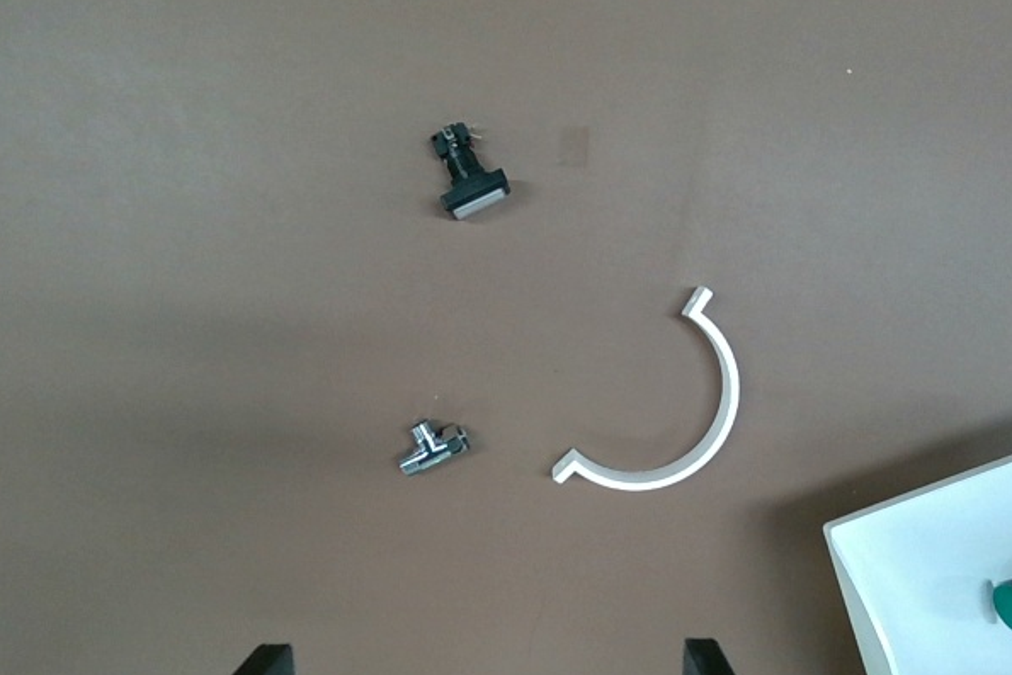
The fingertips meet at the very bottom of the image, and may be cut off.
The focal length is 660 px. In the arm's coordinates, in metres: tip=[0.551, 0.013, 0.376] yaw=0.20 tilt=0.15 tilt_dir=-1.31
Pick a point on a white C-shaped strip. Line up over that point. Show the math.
White C-shaped strip: at (706, 446)
Spot straight below the gripper: (516, 373)
Offset right in the picture ≈ 0.154 m
Offset up in the picture ≈ -0.062 m
Picture right, in the arm's axes = (cos(yaw), sin(yaw)) = (cos(0.20), sin(0.20)) = (0.980, 0.199)
Picture up, in the arm's axes = (-sin(yaw), cos(yaw)) = (-0.199, 0.980)
Move = offset right · picture right + offset up · picture up = 0.154 · (0.980, 0.199) + (-0.062) · (-0.199, 0.980) = (0.163, -0.030) m
New position = tip + move = (0.551, 0.013) + (0.163, -0.030) = (0.714, -0.017) m
Length of the move = √(0.163² + (-0.030)²) = 0.166 m
Already lined up (within 0.02 m)? 0.166 ≥ 0.02, so no
